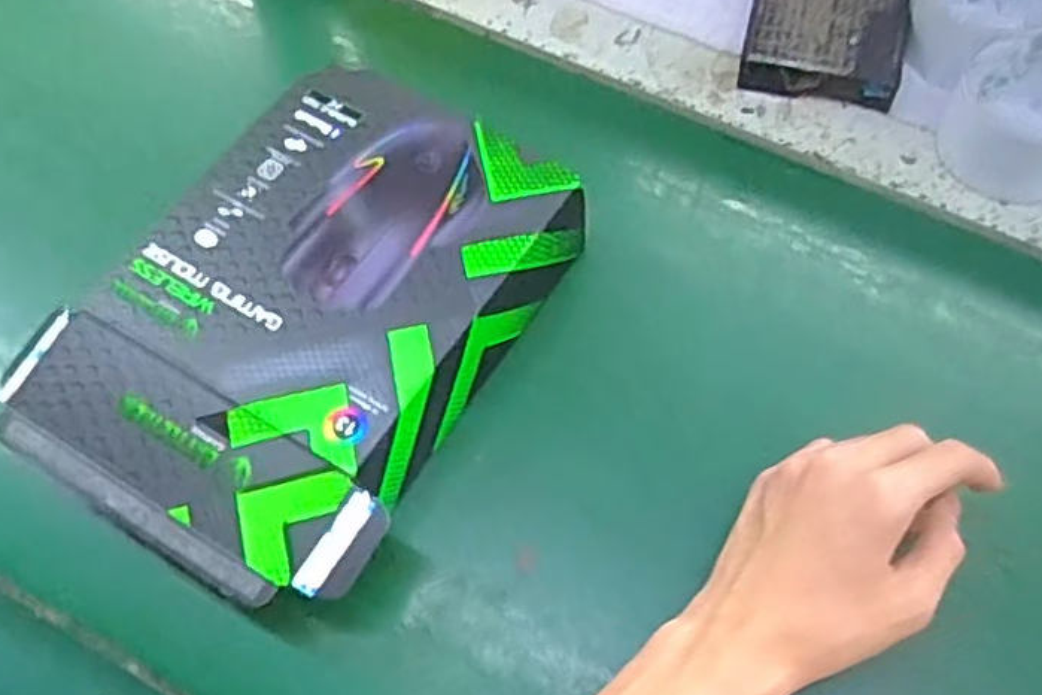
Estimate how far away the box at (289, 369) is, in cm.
43.4
